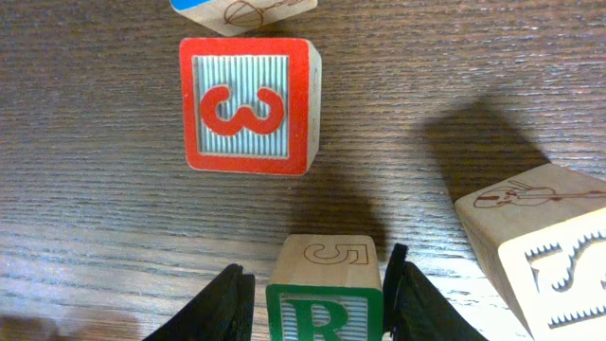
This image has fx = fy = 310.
Q: how far away is the spot at x=562, y=159 from the camera in this shot
Reply in plain English.
A: The camera is 9.1 cm from the spot at x=562, y=159.
Q: The spot at x=451, y=223 — depth? Reply in plain English.
A: Depth: 10.1 cm.
Q: Estimate depth: the spot at x=221, y=204. Reply in plain English.
A: The spot at x=221, y=204 sits about 11.1 cm away.
Q: I want to know how far the spot at x=168, y=98 is from the spot at x=244, y=61. Reply in plain English.
A: About 4.9 cm apart.
Q: What's the distance to the spot at x=168, y=98 from the camera position? Reply in plain English.
A: 10.5 cm from the camera.
Q: How far does the camera sit from the spot at x=591, y=54? Reply in plain English.
A: 8.4 cm or so.
